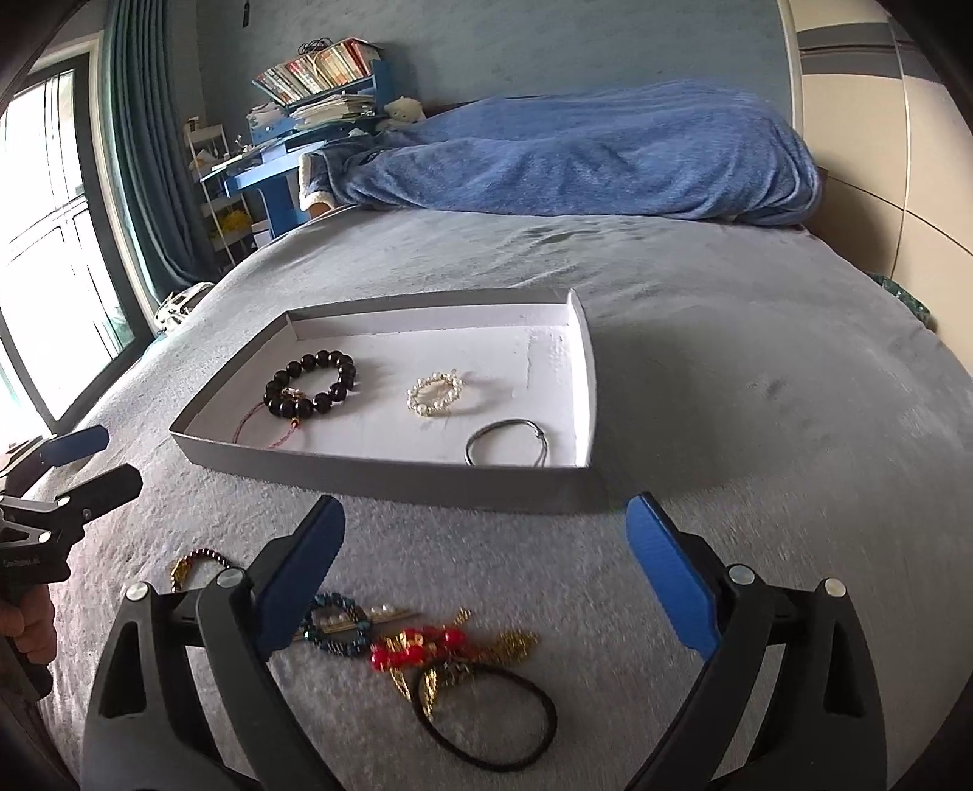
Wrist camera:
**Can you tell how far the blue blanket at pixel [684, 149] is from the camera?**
Somewhere near 62.0 centimeters.

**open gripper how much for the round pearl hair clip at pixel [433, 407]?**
4.1 centimeters, roughly.

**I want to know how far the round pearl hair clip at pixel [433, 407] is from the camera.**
Somewhere near 24.6 centimeters.

